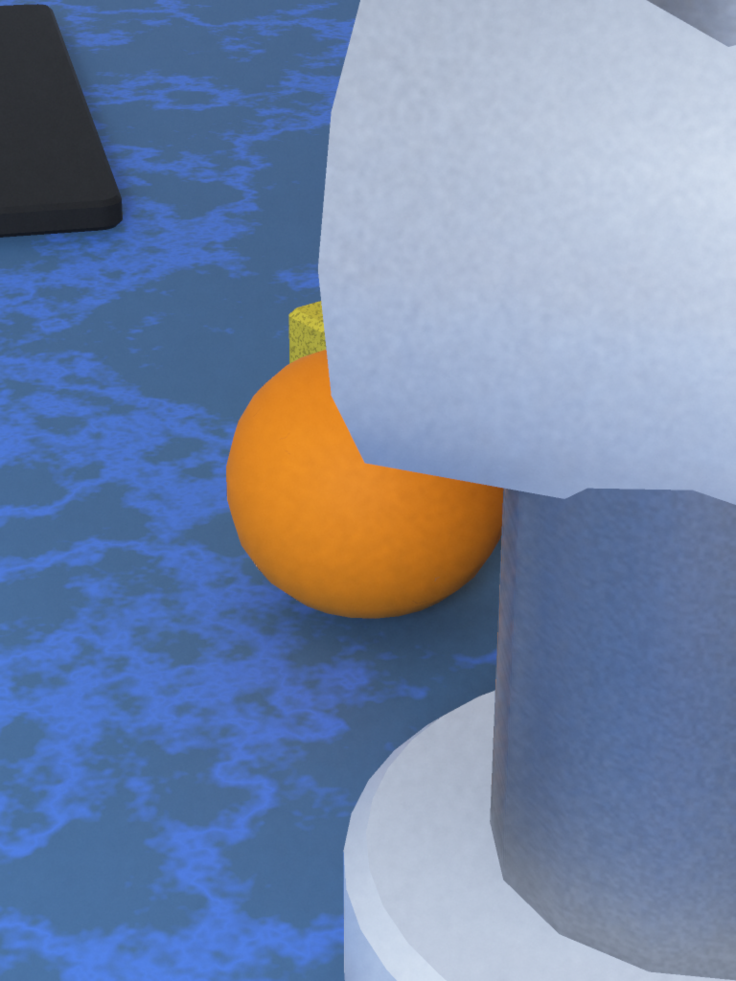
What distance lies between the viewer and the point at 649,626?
0.936ft

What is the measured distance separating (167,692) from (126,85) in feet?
1.773

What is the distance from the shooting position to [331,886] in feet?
1.265

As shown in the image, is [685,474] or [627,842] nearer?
[685,474]

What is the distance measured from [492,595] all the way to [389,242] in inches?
9.36

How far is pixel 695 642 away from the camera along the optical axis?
0.283 metres

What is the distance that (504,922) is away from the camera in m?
0.323

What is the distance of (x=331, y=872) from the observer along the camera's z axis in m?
0.390

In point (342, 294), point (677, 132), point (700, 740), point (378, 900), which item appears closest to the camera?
point (677, 132)

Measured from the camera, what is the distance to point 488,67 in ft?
0.840

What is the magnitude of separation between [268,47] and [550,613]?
74.4cm

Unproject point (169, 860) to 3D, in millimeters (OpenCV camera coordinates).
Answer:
(-41, 76, 393)

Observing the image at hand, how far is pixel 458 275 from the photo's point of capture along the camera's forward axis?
259mm

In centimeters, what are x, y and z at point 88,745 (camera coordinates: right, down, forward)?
(-6.3, 5.7, 42.9)

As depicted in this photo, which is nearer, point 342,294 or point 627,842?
point 342,294

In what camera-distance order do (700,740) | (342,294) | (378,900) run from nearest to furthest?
(342,294) < (700,740) < (378,900)

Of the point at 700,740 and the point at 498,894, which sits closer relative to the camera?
the point at 700,740

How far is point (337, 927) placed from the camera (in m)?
0.374

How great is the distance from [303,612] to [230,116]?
0.449 metres

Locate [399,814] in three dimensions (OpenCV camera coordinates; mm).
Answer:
(6, 59, 349)

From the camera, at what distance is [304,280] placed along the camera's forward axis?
2.270 ft

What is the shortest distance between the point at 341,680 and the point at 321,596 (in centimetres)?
2.1

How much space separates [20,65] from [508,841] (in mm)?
669
